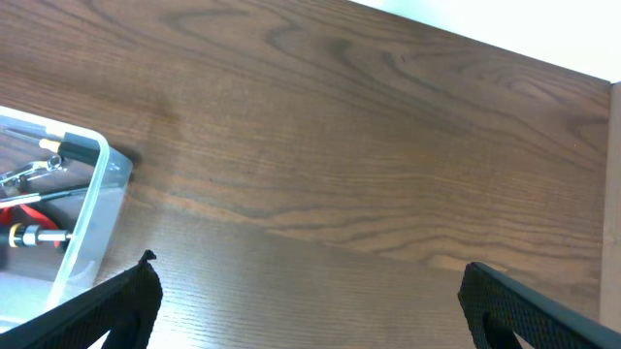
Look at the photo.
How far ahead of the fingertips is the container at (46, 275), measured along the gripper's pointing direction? Roughly 20.3 centimeters.
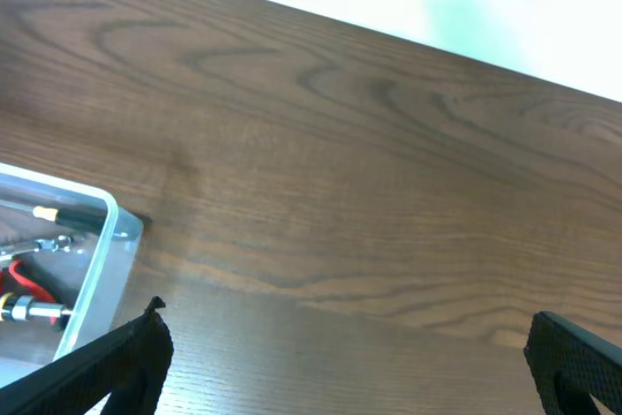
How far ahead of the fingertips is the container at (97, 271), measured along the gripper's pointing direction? Roughly 17.5 centimeters.
